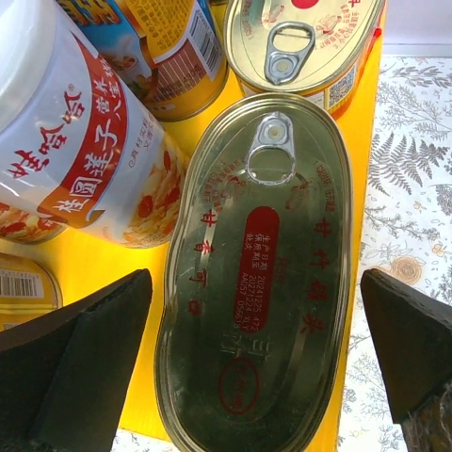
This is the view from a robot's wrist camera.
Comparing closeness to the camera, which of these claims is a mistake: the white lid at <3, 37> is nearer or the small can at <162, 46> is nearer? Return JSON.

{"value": "the small can is nearer"}

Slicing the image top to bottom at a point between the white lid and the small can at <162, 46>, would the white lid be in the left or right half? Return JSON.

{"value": "left"}

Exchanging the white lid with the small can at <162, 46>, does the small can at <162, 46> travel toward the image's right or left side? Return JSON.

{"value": "left"}

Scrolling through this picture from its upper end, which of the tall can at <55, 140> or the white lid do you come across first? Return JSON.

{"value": "the white lid"}

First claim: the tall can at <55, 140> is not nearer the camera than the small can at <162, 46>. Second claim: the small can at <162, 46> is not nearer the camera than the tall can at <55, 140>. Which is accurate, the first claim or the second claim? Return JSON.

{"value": "the second claim"}

